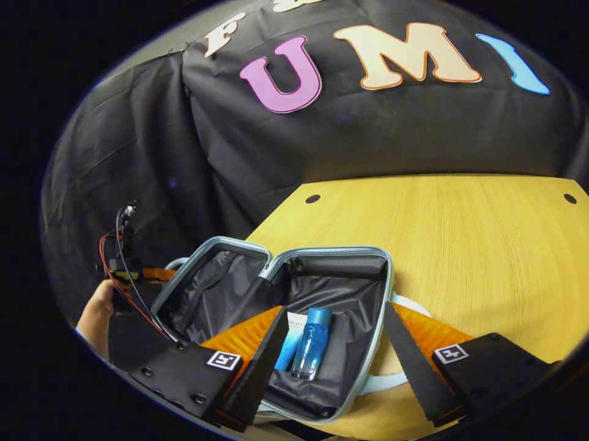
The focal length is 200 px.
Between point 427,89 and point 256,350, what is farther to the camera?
point 427,89

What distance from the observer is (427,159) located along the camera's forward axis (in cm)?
48.8

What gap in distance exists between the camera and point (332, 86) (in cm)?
45.6

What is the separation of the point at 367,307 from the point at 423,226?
0.810 ft

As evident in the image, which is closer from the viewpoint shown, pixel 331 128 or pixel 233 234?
pixel 331 128

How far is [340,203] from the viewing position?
59.9 cm

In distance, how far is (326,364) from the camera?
22.9cm

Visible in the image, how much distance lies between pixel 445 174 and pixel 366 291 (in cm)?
52.6

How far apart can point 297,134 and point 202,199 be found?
0.511 m

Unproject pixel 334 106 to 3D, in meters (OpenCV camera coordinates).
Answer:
(0.103, -0.399, 0.504)

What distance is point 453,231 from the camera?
0.319 meters

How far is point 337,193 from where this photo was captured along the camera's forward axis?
659 mm

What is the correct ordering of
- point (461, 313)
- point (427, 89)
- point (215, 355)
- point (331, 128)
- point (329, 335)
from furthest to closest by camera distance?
point (331, 128), point (427, 89), point (329, 335), point (461, 313), point (215, 355)

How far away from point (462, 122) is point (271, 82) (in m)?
0.628

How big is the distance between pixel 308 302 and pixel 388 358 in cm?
19.3

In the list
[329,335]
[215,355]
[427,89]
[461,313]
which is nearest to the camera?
[215,355]

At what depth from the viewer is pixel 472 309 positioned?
0.180 m

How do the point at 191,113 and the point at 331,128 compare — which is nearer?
the point at 331,128

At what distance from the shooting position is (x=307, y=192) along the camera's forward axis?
2.500ft

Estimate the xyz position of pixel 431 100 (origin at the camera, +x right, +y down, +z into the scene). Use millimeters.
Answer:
(358, -397, 353)

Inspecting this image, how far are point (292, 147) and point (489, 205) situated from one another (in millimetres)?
668

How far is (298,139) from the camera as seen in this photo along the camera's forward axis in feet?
2.109

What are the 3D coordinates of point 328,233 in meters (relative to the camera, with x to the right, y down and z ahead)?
(0.088, 0.039, 0.507)
